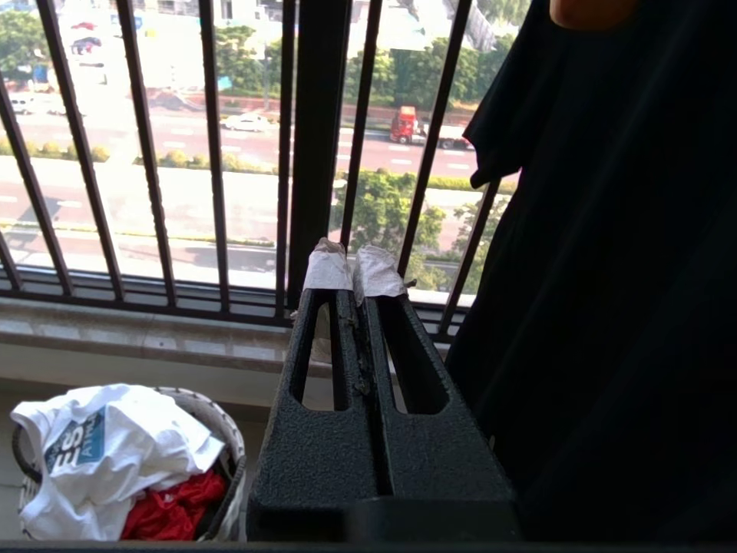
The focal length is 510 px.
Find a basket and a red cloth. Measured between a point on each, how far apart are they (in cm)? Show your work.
Basket: pixel (195, 402), depth ≈ 98.1 cm
Red cloth: pixel (168, 511), depth ≈ 80.0 cm
Offset across the image ≈ 13.1 cm
Depth offset = 98.1 - 80.0 = 18.1 cm
Distance = √(offset across the image² + depth offset²) = √(13.1² + 18.1²) = 22.3 cm
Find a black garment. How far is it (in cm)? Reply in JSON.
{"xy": [622, 359], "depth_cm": 42.3}
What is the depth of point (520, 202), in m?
0.522
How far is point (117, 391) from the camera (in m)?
0.957
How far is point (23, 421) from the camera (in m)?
0.866
